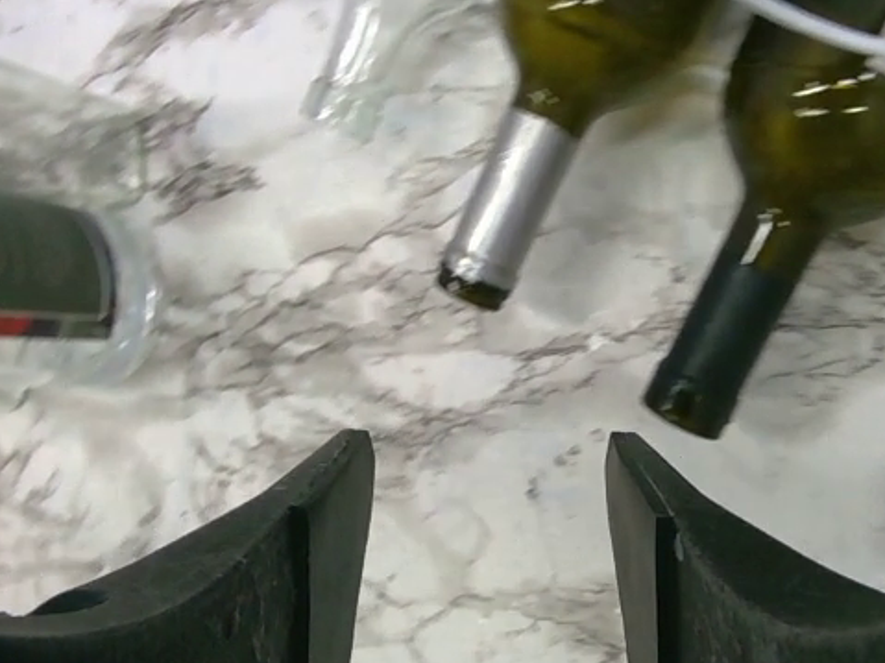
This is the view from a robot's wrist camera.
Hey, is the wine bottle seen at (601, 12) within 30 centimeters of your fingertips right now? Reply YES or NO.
YES
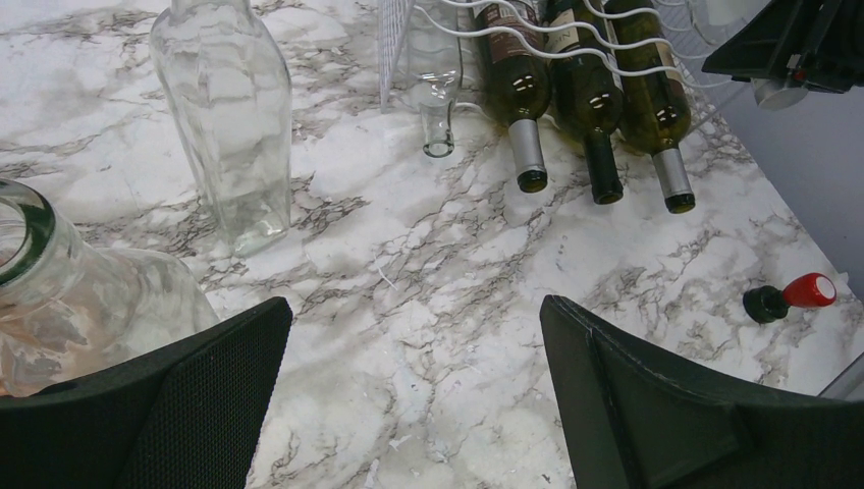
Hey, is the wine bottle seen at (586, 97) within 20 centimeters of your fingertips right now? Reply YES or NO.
NO
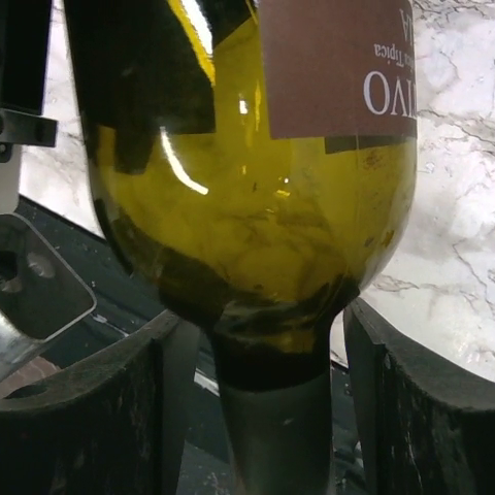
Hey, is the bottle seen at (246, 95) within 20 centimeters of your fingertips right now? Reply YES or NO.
YES
